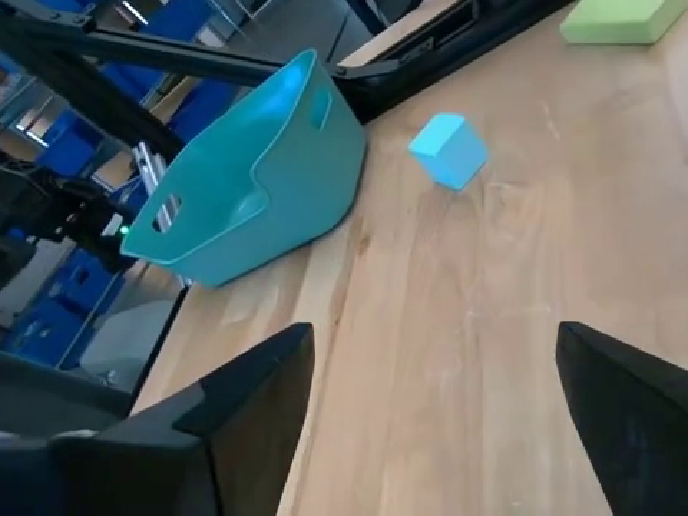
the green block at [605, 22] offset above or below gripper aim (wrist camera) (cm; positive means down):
-8.9
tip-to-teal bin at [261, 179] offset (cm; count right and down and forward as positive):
(-9.2, 0.0, 19.2)
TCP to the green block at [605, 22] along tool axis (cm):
18.9
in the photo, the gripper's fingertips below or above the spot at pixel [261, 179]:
below
